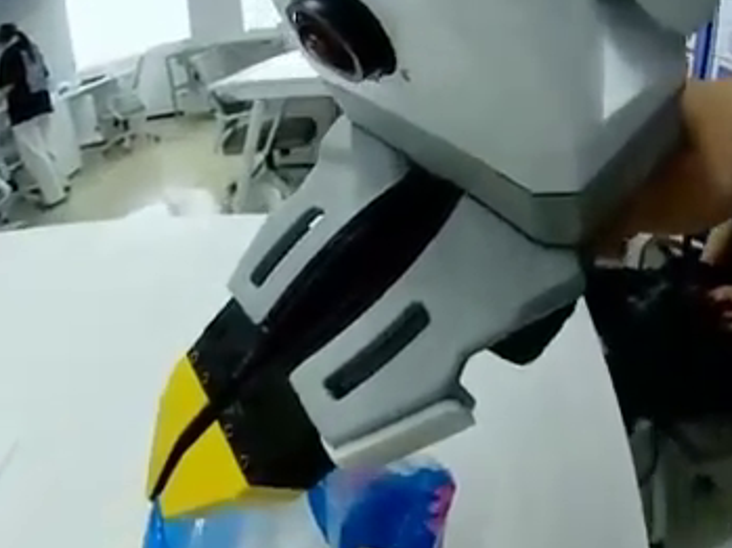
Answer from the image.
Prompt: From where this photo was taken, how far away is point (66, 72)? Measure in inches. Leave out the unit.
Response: 163.6

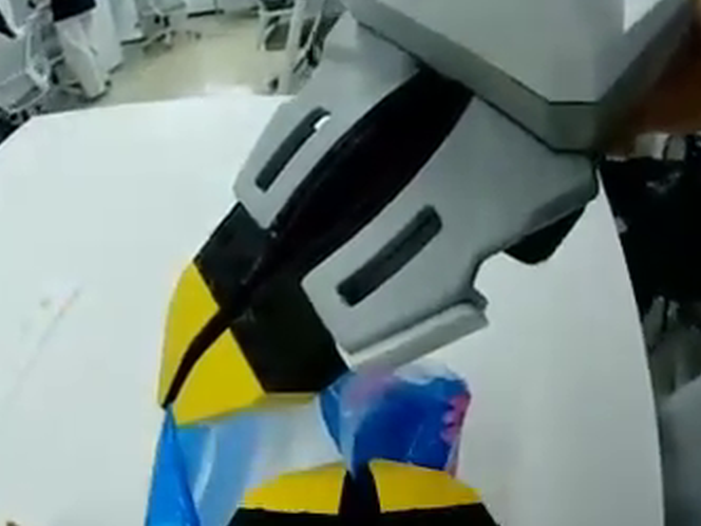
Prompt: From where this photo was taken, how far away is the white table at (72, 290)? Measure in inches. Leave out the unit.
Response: 16.9

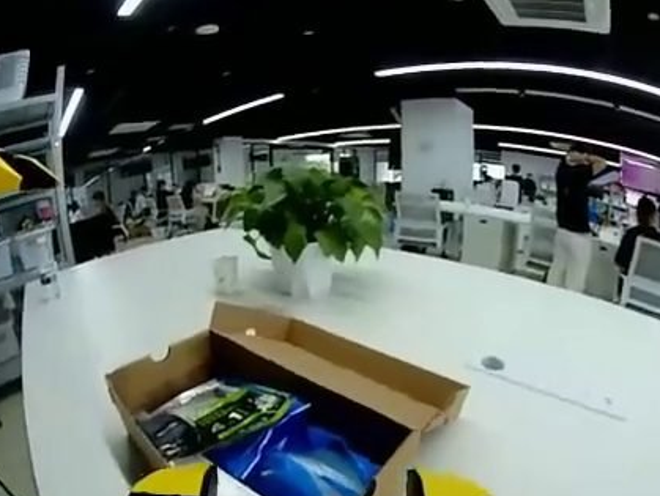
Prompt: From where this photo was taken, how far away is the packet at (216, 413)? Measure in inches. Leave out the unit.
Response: 11.2

